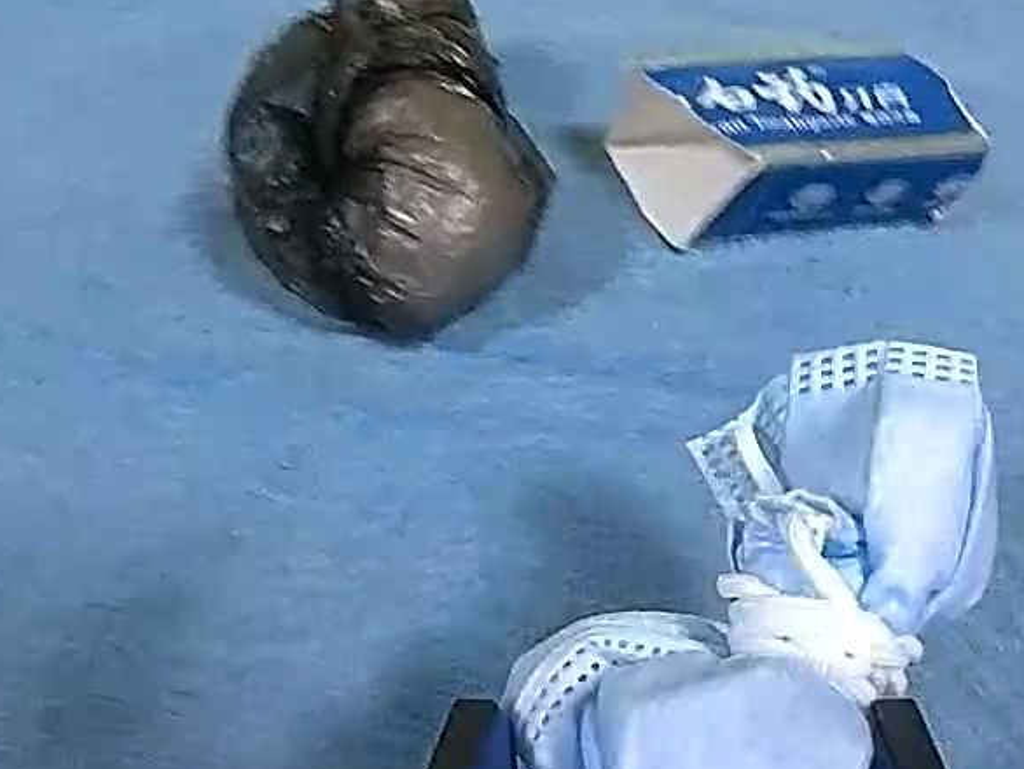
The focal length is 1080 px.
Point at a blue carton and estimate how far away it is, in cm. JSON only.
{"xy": [799, 140], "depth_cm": 25.7}
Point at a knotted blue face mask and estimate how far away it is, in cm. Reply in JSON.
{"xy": [764, 691], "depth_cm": 11.0}
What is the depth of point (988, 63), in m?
0.407
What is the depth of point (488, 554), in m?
0.198
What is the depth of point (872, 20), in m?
0.417
